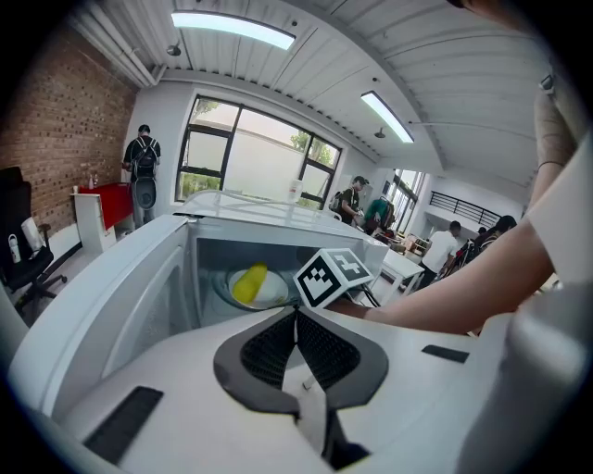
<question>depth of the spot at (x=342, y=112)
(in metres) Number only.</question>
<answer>2.13</answer>
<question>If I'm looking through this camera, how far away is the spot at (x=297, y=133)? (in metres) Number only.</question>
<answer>2.77</answer>
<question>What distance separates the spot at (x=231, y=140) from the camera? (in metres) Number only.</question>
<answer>2.36</answer>
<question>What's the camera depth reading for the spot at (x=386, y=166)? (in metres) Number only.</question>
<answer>3.32</answer>
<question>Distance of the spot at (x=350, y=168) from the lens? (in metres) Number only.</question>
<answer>3.33</answer>
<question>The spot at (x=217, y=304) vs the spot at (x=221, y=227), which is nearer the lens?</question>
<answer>spot at (x=221, y=227)</answer>
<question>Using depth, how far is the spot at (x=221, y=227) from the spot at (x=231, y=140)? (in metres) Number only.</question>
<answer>3.21</answer>
